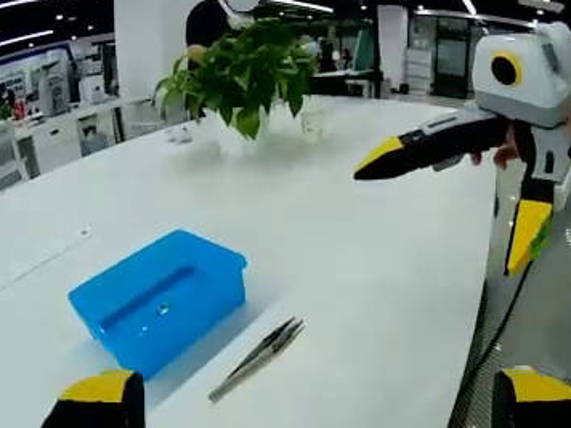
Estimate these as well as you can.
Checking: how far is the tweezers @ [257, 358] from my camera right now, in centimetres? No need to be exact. 29
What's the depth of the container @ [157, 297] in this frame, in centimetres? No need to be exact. 37
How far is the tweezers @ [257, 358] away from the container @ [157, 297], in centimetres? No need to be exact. 15
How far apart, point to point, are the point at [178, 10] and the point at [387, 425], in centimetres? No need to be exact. 351
